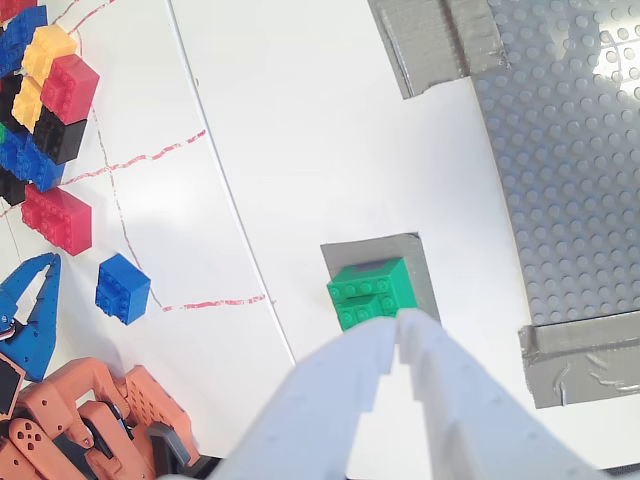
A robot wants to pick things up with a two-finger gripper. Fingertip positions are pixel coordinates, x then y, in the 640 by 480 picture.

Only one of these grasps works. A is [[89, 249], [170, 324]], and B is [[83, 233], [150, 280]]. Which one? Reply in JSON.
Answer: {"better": "A", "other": "blocked"}

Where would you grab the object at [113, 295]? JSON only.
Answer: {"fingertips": [[103, 243], [152, 328]]}

